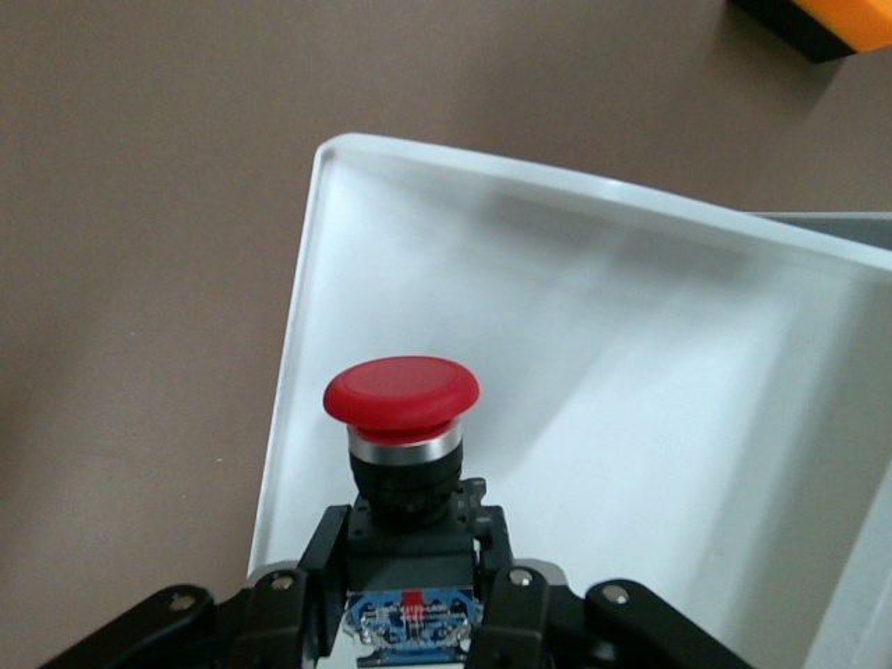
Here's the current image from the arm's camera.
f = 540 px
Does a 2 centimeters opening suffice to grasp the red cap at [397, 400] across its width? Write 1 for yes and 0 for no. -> 0
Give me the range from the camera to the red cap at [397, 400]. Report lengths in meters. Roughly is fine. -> 0.13
